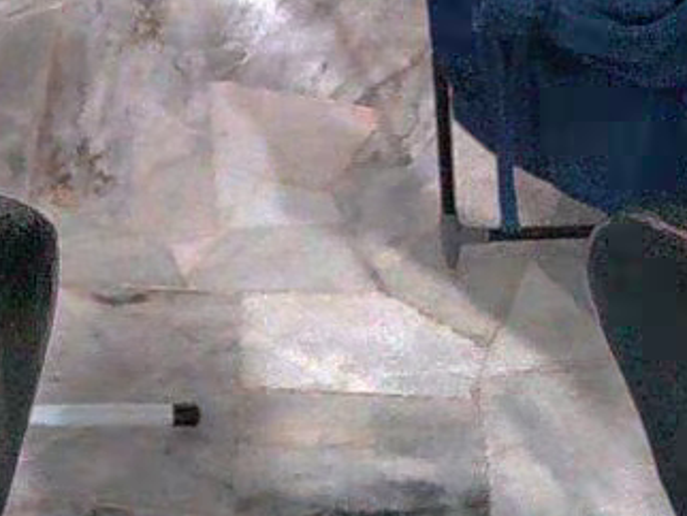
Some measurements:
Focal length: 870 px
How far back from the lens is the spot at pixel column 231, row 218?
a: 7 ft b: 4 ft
b

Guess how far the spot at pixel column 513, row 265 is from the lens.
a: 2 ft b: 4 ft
b

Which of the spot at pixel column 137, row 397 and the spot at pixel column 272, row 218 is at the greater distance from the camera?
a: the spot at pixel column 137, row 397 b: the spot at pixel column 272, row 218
b

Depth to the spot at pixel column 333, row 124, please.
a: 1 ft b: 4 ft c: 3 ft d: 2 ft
b

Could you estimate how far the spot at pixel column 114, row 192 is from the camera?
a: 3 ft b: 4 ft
b

